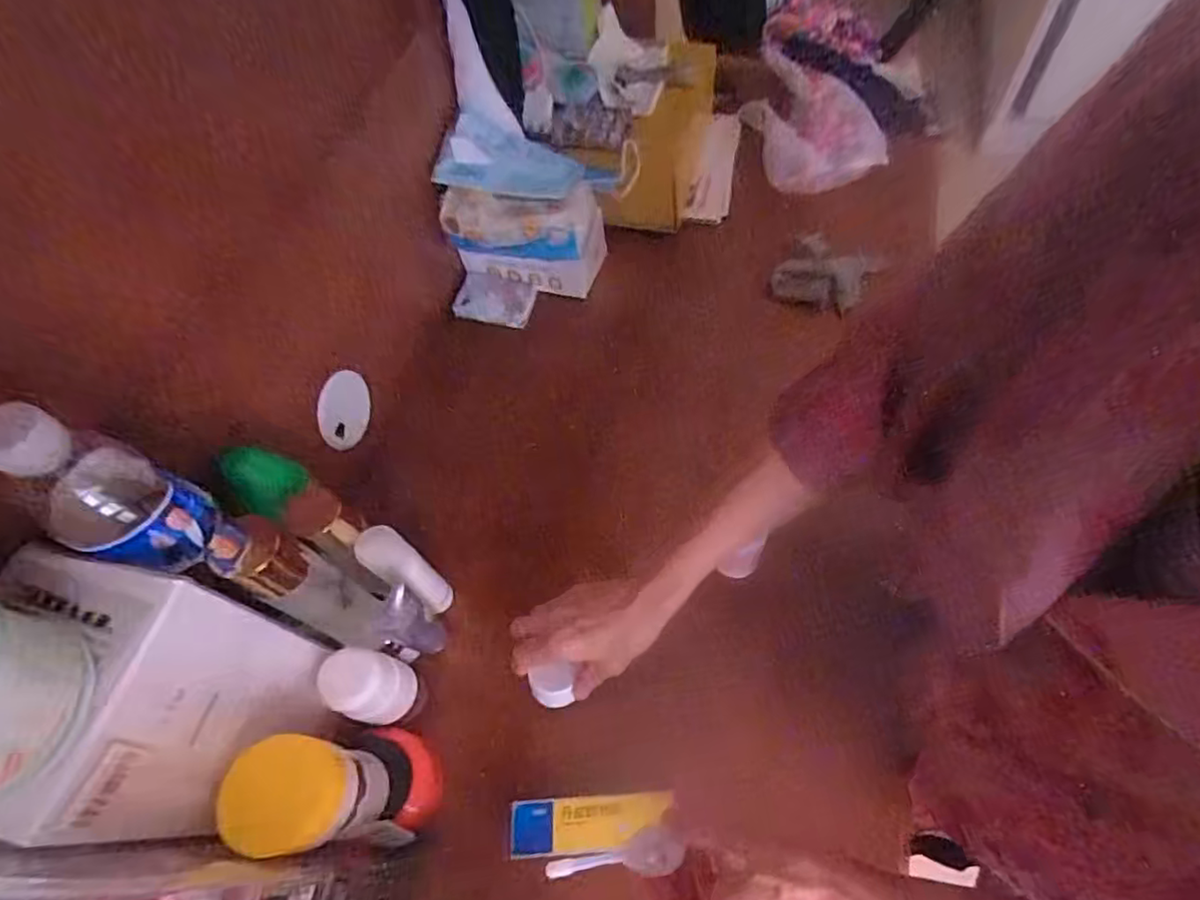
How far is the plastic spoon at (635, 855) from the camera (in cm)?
38.3
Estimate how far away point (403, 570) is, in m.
0.494
